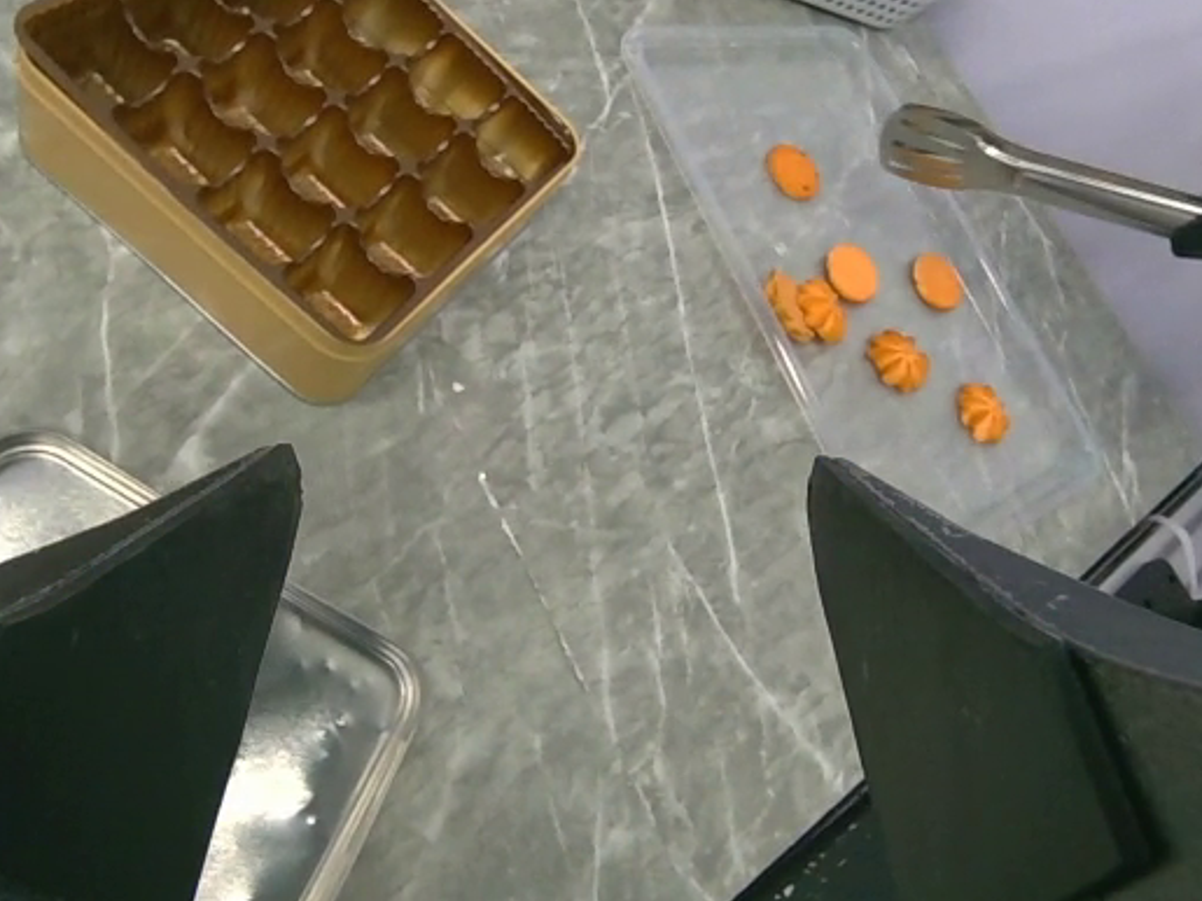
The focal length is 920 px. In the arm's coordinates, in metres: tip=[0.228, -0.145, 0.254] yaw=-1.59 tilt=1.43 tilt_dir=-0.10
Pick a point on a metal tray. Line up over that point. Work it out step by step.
Metal tray: pixel (334, 710)
Going straight down, the gripper lands at: (267, 703)
Error right in the picture ≈ 0.025 m
Error up in the picture ≈ 0.000 m
Picture right, in the arm's axes = (cos(yaw), sin(yaw)) = (cos(-1.59), sin(-1.59)) = (-0.019, -1.000)
Picture up, in the arm's axes = (-sin(yaw), cos(yaw)) = (1.000, -0.019)
Move = error right × picture right + error up × picture up = 0.025 × (-0.019, -1.000) + 0.000 × (1.000, -0.019) = (0.000, -0.025) m
New position = tip + move = (0.228, -0.145) + (0.000, -0.025) = (0.228, -0.170) m
Length of the move = √(0.000² + (-0.025)²) = 0.025 m
Lined up already (within 0.02 m)? 0.025 ≥ 0.02, so no
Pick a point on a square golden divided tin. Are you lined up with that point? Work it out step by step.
Square golden divided tin: pixel (250, 96)
Going straight down, the gripper lands at: (267, 703)
Error right in the picture ≈ -0.060 m
Error up in the picture ≈ 0.242 m
Picture right, in the arm's axes = (cos(yaw), sin(yaw)) = (cos(-1.59), sin(-1.59)) = (-0.019, -1.000)
Picture up, in the arm's axes = (-sin(yaw), cos(yaw)) = (1.000, -0.019)
Move = error right × picture right + error up × picture up = -0.060 × (-0.019, -1.000) + 0.242 × (1.000, -0.019) = (0.243, 0.055) m
New position = tip + move = (0.228, -0.145) + (0.243, 0.055) = (0.471, -0.090) m
Length of the move = √(0.243² + 0.055²) = 0.249 m
Lined up (within 0.02 m)? 0.249 ≥ 0.02, so no
